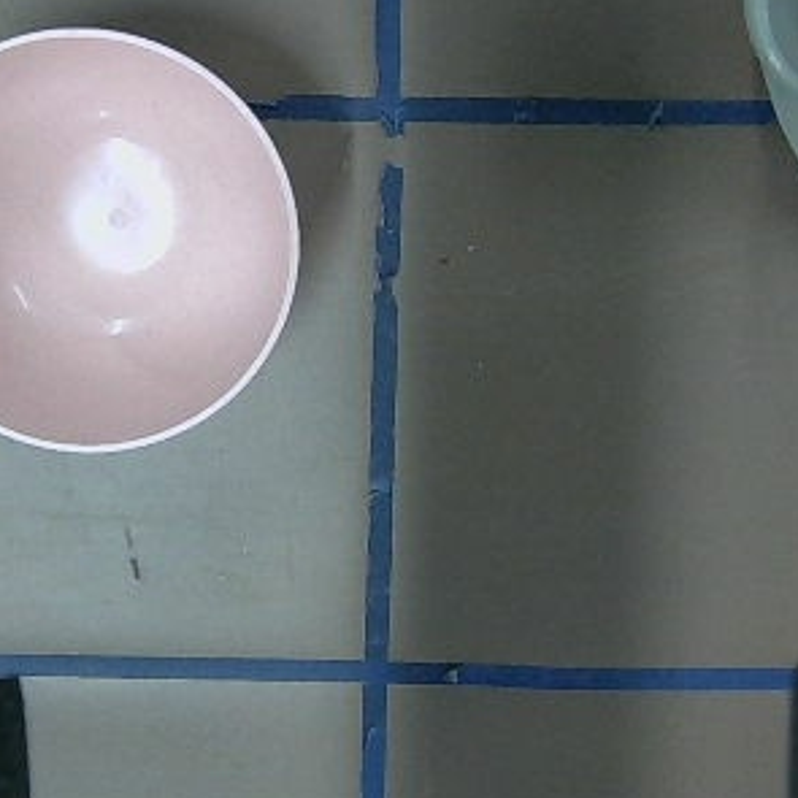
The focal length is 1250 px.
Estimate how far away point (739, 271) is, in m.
0.497
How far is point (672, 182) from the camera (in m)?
0.492
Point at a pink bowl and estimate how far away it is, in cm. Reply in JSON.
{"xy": [87, 236], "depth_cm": 49.5}
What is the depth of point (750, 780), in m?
0.534
